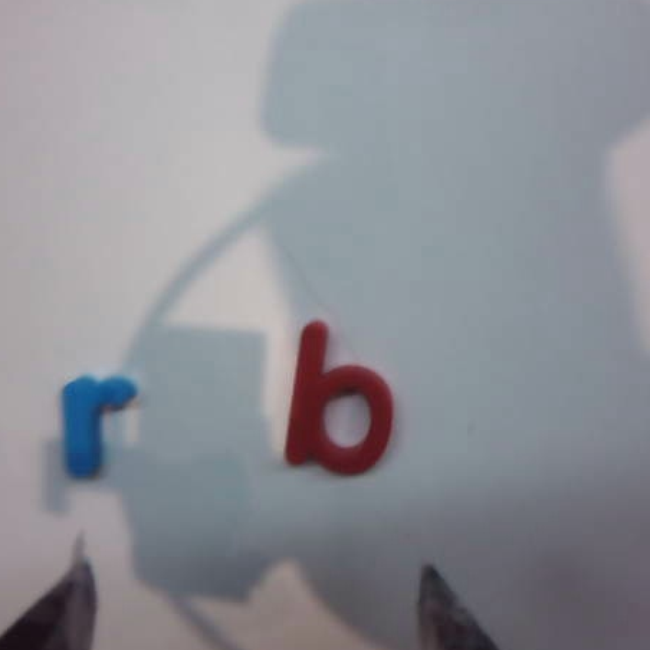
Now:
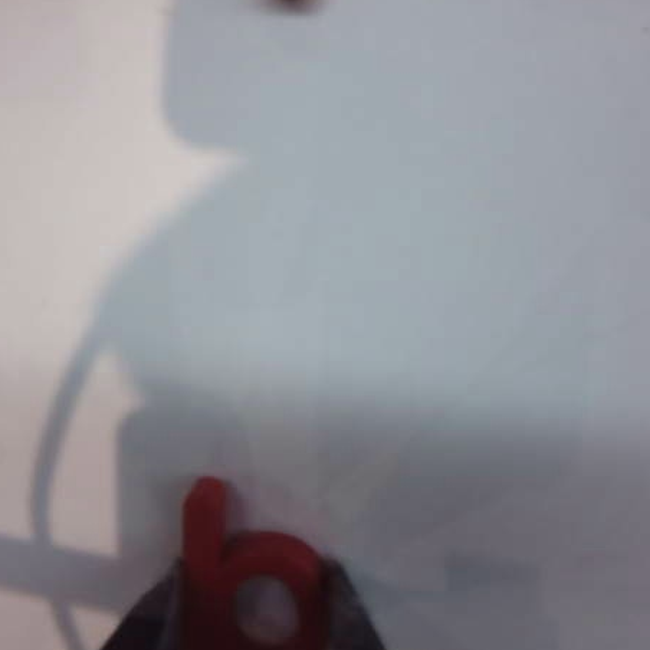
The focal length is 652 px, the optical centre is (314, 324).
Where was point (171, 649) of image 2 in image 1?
on the gripper
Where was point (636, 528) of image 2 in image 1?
out of view
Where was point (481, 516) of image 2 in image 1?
out of view
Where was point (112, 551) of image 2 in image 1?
out of view
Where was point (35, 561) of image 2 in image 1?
out of view
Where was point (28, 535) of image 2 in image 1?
out of view
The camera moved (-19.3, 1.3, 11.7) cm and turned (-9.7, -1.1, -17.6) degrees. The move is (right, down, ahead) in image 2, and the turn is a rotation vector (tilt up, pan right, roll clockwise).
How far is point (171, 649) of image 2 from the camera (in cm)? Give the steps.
In image 1: it moves with the camera, so can't triangulate
Depth by eye ≈ 8.6 cm
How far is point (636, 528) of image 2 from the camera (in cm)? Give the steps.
In image 1: out of view, so can't triangulate
Depth by eye ≈ 8.7 cm
